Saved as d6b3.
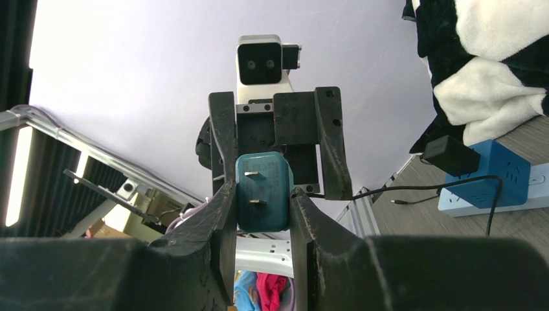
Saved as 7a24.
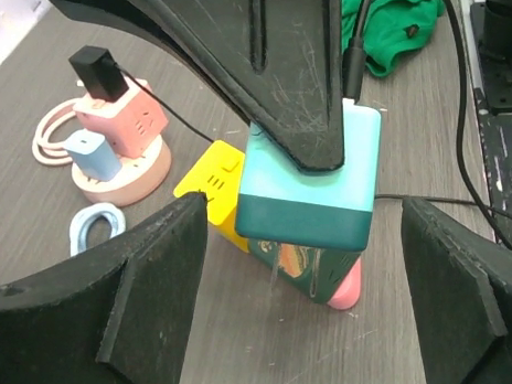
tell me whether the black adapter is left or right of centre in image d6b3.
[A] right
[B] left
[A]
